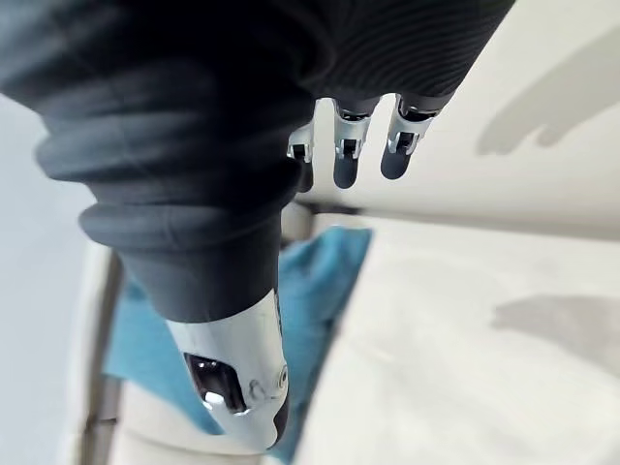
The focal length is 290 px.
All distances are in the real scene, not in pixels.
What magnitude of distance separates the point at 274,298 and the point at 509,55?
0.190 meters

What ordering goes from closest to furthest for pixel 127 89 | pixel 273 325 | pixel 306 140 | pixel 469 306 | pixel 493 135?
pixel 127 89 < pixel 273 325 < pixel 306 140 < pixel 493 135 < pixel 469 306

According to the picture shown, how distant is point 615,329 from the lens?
18.3 cm

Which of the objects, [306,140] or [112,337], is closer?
[306,140]

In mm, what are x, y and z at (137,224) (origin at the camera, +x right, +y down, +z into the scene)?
(-29, -4, 51)

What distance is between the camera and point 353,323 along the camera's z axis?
440 millimetres

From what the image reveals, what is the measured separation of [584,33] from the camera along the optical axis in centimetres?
13.1

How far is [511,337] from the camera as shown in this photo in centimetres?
24.0

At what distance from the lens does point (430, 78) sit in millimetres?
73

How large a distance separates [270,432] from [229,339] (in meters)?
0.038

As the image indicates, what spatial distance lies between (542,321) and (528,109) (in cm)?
15.4

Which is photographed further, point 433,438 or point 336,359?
point 336,359

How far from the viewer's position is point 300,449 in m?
0.503

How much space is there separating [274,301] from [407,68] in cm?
6.3

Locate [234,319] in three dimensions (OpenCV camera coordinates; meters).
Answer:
(-0.014, 0.016, 0.062)

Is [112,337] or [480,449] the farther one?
[112,337]

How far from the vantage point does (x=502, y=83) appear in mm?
173

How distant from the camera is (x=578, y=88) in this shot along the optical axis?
0.152 m

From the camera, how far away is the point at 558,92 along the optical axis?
0.159 meters

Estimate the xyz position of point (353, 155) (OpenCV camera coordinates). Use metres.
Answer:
(0.028, -0.050, 0.163)

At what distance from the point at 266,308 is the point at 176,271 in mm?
22

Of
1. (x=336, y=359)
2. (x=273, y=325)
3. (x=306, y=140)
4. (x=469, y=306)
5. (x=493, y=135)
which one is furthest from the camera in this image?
(x=336, y=359)

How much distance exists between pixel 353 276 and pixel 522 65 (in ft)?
1.098
